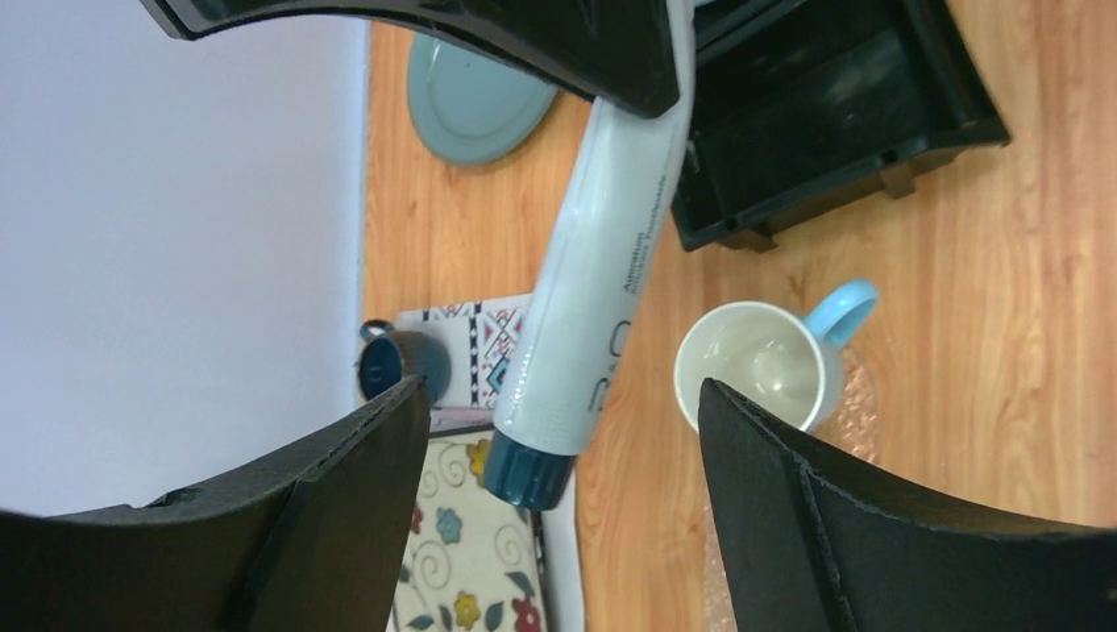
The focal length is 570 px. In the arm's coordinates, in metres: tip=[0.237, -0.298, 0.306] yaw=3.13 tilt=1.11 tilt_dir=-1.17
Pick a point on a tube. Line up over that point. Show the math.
Tube: at (560, 375)
Spot straight below the gripper: (587, 386)
Gap right in the picture ≈ -0.005 m
Gap up in the picture ≈ 0.003 m
Picture right, in the arm's axes = (cos(yaw), sin(yaw)) = (cos(3.13), sin(3.13)) = (-1.000, 0.012)
Picture up, in the arm's axes = (-sin(yaw), cos(yaw)) = (-0.012, -1.000)
Move = gap right · picture right + gap up · picture up = -0.005 · (-1.000, 0.012) + 0.003 · (-0.012, -1.000) = (0.005, -0.003) m
Target = tip + move = (0.237, -0.298) + (0.005, -0.003) = (0.242, -0.301) m
Distance to move = √(0.005² + (-0.003)²) = 0.006 m
Lined up already (within 0.02 m)? 0.006 < 0.02, so yes
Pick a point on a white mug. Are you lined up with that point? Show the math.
White mug: at (769, 352)
Spot straight below the gripper: (587, 386)
Gap right in the picture ≈ -0.032 m, ignoring height (the point only appears right of the landing spot because of the viewpoint)
Gap up in the picture ≈ 0.015 m
Picture right, in the arm's axes = (cos(yaw), sin(yaw)) = (cos(3.13), sin(3.13)) = (-1.000, 0.012)
Picture up, in the arm's axes = (-sin(yaw), cos(yaw)) = (-0.012, -1.000)
Move = gap right · picture right + gap up · picture up = -0.032 · (-1.000, 0.012) + 0.015 · (-0.012, -1.000) = (0.032, -0.015) m
Target = tip + move = (0.237, -0.298) + (0.032, -0.015) = (0.269, -0.313) m
Distance to move = √(0.032² + (-0.015)²) = 0.035 m
Lined up (within 0.02 m)? 0.035 ≥ 0.02, so no
